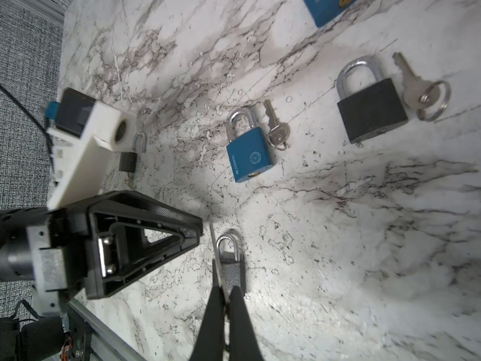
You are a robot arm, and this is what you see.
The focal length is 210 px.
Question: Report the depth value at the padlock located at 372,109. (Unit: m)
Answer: Approximately 0.131 metres.

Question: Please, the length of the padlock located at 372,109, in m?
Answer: Approximately 0.054 metres.

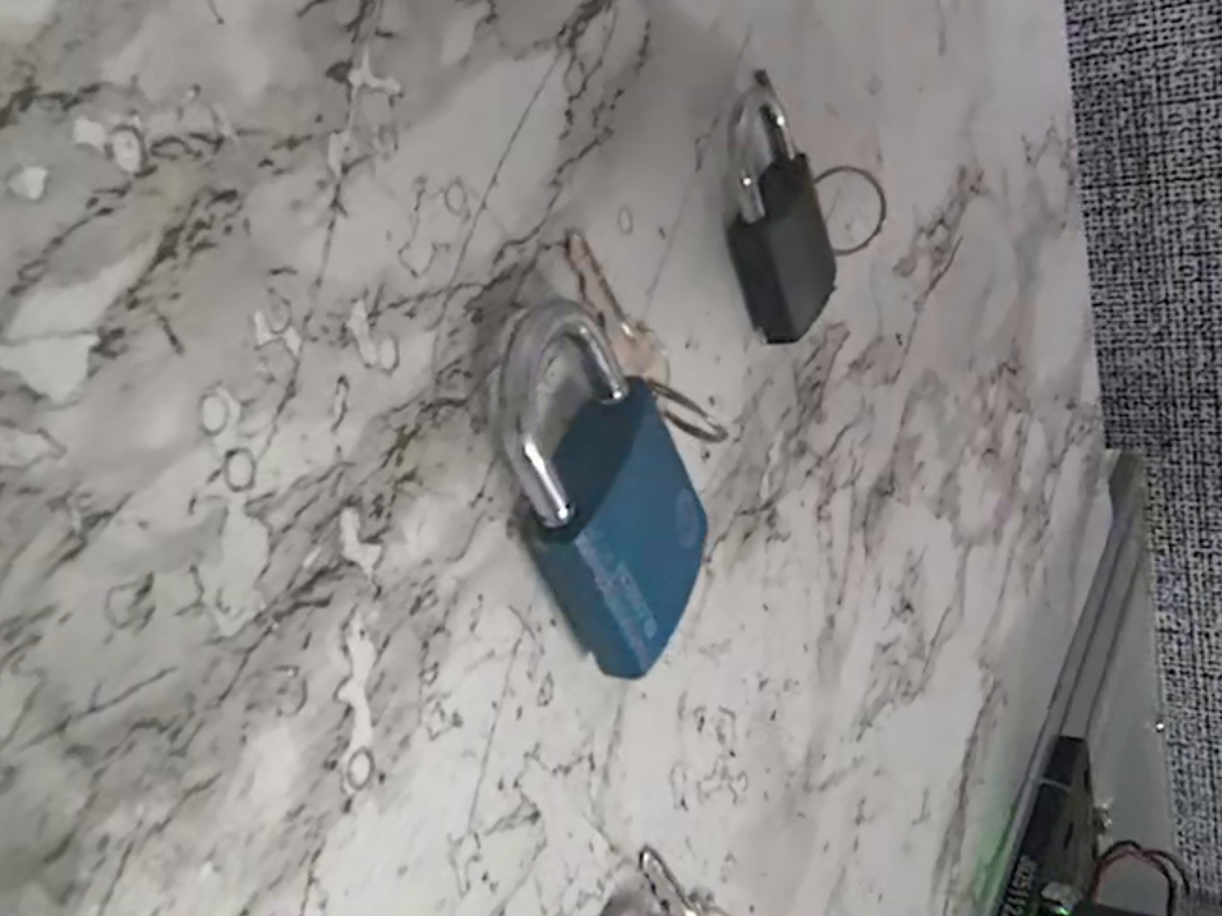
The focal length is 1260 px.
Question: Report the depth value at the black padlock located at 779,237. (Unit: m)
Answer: Approximately 0.278 metres.

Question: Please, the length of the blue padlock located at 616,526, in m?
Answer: Approximately 0.064 metres.

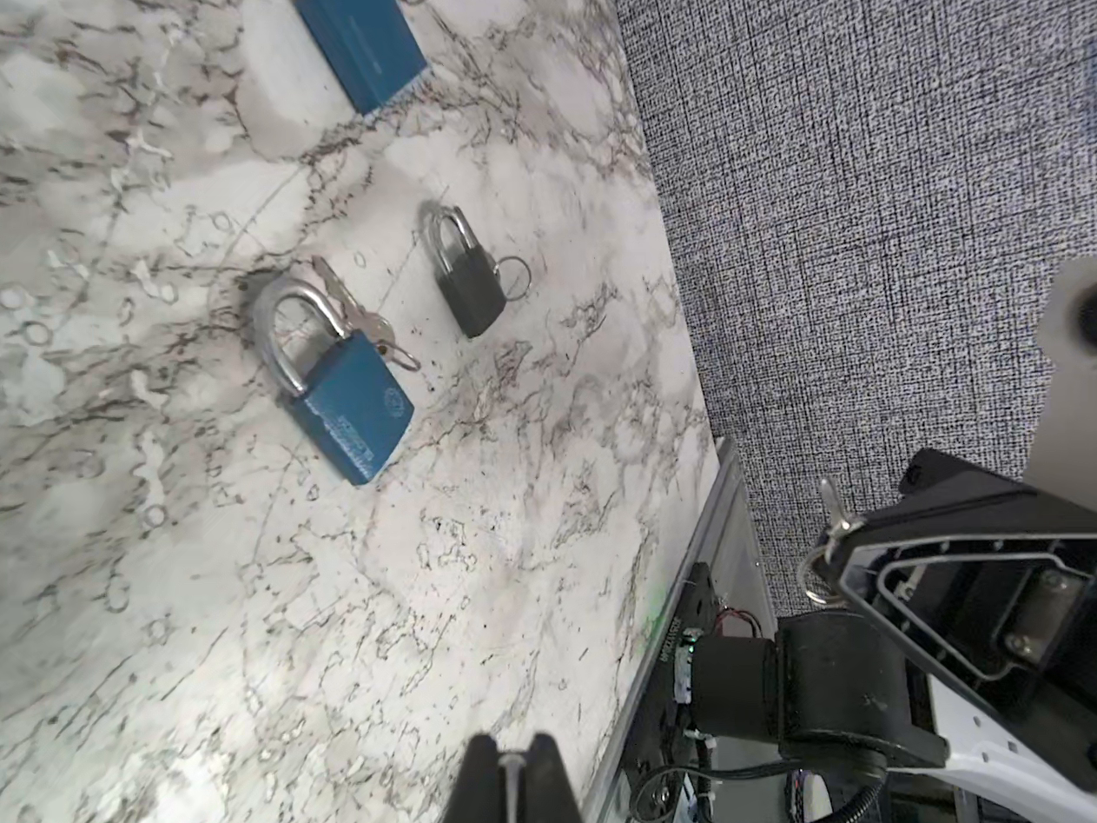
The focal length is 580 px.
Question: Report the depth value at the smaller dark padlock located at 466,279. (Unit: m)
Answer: Approximately 0.260 metres.

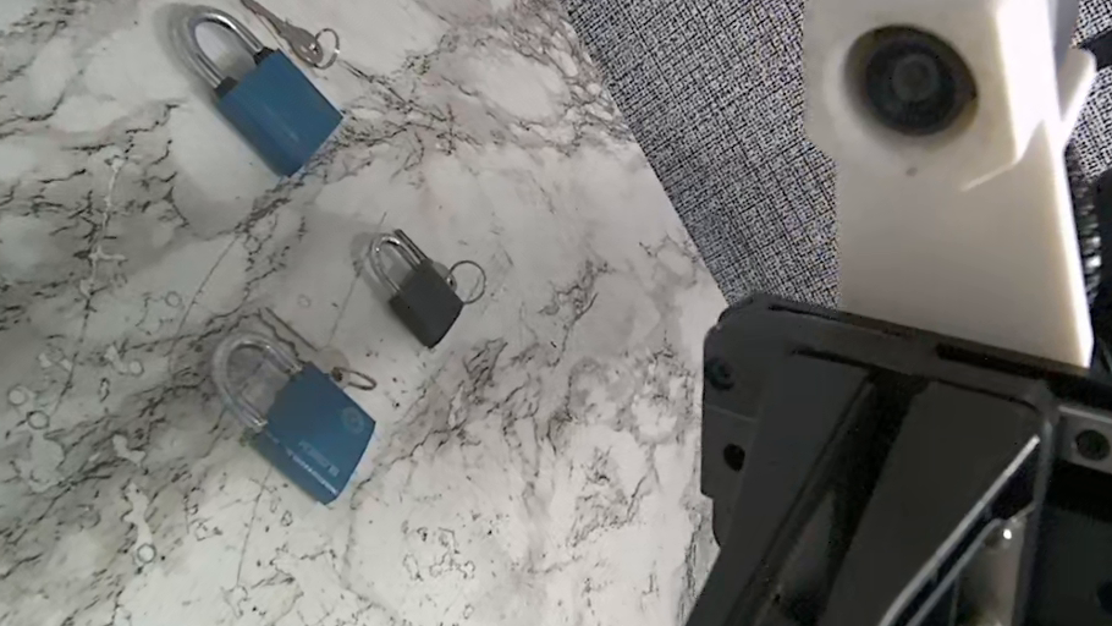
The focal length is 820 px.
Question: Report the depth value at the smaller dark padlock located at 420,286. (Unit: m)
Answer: Approximately 0.381 metres.

